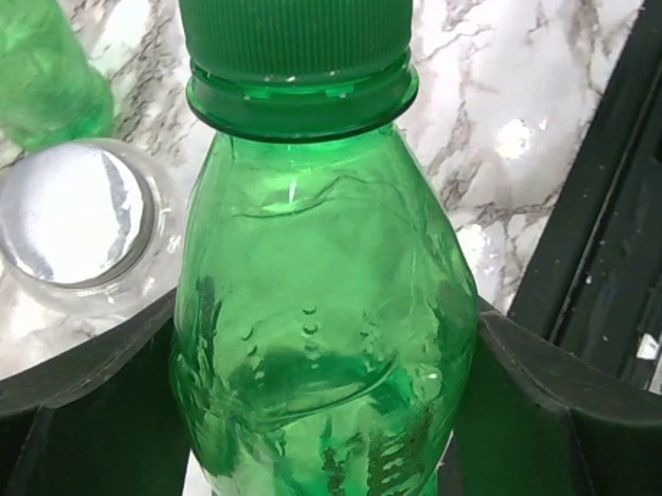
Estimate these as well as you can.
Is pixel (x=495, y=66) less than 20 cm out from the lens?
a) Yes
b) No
b)
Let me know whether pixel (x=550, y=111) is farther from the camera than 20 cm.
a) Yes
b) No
a)
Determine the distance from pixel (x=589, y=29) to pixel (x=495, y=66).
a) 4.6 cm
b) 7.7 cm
b)
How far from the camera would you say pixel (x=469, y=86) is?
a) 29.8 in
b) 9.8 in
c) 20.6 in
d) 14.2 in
d)
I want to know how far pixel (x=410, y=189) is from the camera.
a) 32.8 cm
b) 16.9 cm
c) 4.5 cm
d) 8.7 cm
d)
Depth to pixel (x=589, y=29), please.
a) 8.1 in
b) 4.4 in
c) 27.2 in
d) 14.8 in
d)
